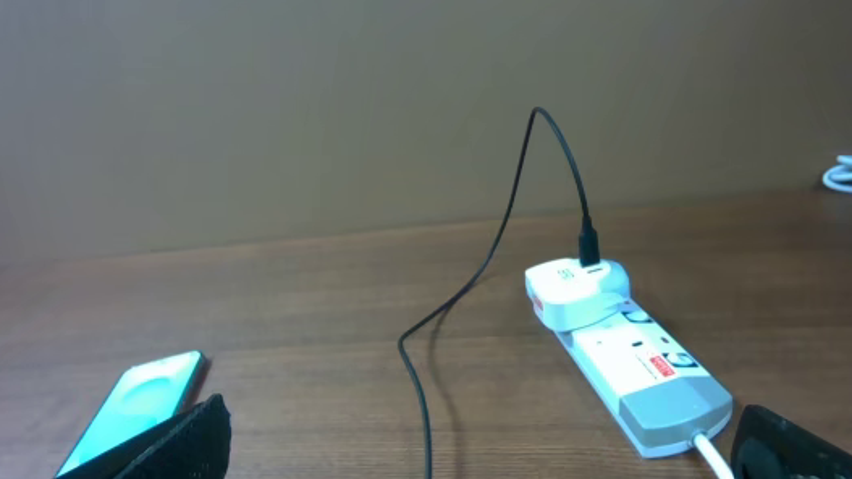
1. left or right of the jaws: the phone at (147, 398)
Left, judging by the image.
2. Tell me how much farther the gripper must advance to line up with the phone at (147, 398). Give it in meters. Round it.
Still 0.24 m.
